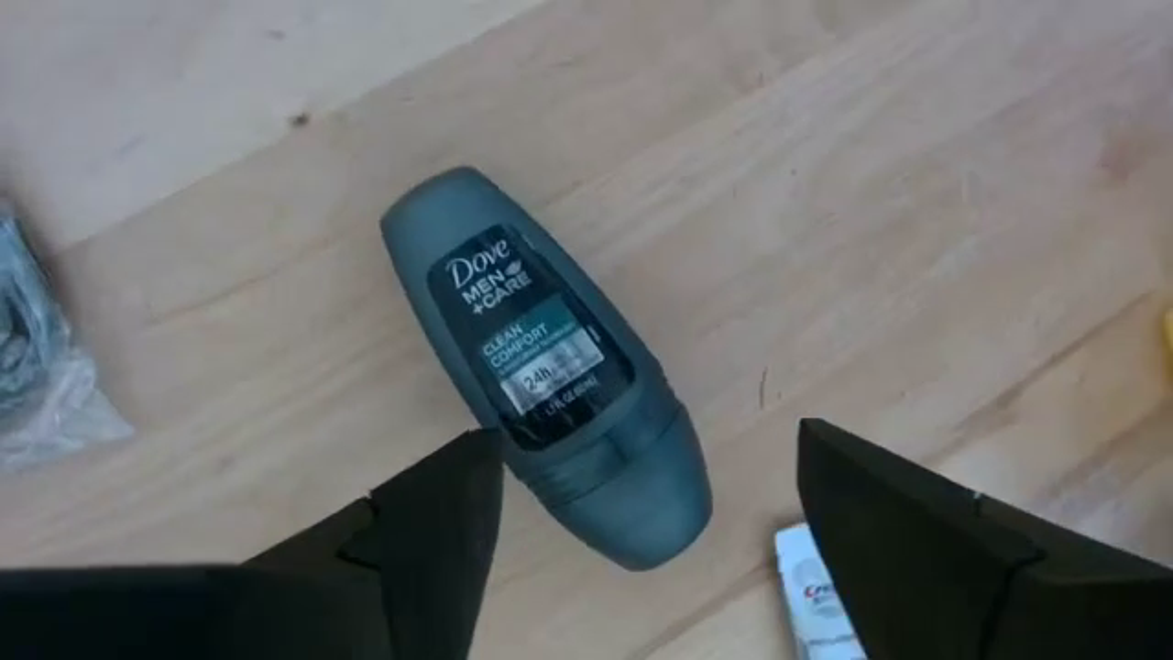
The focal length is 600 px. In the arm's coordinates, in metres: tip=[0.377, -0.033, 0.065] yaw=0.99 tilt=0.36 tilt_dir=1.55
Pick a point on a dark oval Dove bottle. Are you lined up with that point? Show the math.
Dark oval Dove bottle: at (556, 373)
Going straight down, the gripper lands at: (598, 400)
Error right in the picture ≈ -0.009 m
Error up in the picture ≈ 0.007 m
Picture right, in the arm's axes = (cos(yaw), sin(yaw)) = (cos(0.99), sin(0.99)) = (0.549, 0.836)
Picture up, in the arm's axes = (-sin(yaw), cos(yaw)) = (-0.836, 0.549)
Move = error right × picture right + error up × picture up = -0.009 × (0.549, 0.836) + 0.007 × (-0.836, 0.549) = (-0.011, -0.004) m
New position = tip + move = (0.377, -0.033) + (-0.011, -0.004) = (0.366, -0.037) m
Distance to move = √((-0.011)² + (-0.004)²) = 0.012 m
Lined up (within 0.02 m)? 0.012 < 0.02, so yes
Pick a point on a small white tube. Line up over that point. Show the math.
Small white tube: at (825, 633)
Going straight down, the gripper lands at: (598, 400)
Error right in the picture ≈ 0.086 m
Error up in the picture ≈ -0.092 m
Picture right, in the arm's axes = (cos(yaw), sin(yaw)) = (cos(0.99), sin(0.99)) = (0.549, 0.836)
Picture up, in the arm's axes = (-sin(yaw), cos(yaw)) = (-0.836, 0.549)
Move = error right × picture right + error up × picture up = 0.086 × (0.549, 0.836) + (-0.092) × (-0.836, 0.549) = (0.124, 0.021) m
New position = tip + move = (0.377, -0.033) + (0.124, 0.021) = (0.501, -0.012) m
Distance to move = √(0.124² + 0.021²) = 0.126 m
Lined up before moving (within 0.02 m)? 0.126 ≥ 0.02, so no
